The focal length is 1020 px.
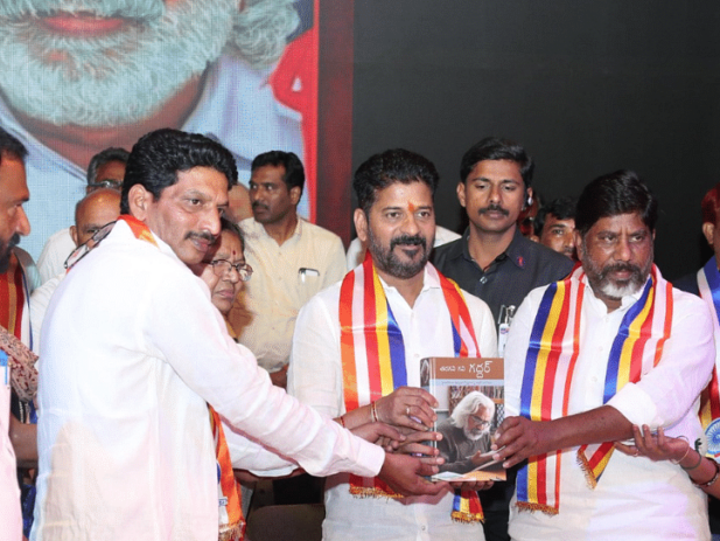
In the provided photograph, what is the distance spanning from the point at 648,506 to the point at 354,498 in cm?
83

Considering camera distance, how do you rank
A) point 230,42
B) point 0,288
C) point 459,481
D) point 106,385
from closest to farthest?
point 106,385 → point 459,481 → point 0,288 → point 230,42

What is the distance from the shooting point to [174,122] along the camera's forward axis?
18.3 ft

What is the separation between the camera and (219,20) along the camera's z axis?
559 centimetres

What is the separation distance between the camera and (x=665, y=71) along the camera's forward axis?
19.5ft

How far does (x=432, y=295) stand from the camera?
3164 mm

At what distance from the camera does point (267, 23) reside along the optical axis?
5615 mm

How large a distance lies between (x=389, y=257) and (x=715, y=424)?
1.17 m

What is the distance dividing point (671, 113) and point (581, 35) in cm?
72

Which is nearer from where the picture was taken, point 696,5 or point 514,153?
point 514,153

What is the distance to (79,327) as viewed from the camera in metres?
2.21

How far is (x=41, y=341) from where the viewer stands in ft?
7.63

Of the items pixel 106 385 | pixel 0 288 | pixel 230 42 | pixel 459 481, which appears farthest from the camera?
pixel 230 42

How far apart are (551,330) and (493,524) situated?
94cm

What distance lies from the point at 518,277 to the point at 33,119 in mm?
2901

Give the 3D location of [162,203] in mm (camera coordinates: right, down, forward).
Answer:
(-472, -159, 2480)

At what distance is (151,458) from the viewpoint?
2.19 m

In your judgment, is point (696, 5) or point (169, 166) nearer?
point (169, 166)

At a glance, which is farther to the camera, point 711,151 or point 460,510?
point 711,151

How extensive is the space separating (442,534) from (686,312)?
963mm

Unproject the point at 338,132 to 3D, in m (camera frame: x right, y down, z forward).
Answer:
(-0.11, -0.76, 5.68)

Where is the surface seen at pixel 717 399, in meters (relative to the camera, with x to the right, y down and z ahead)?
(1.32, 0.47, 3.73)

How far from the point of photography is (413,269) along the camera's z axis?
3.09 metres
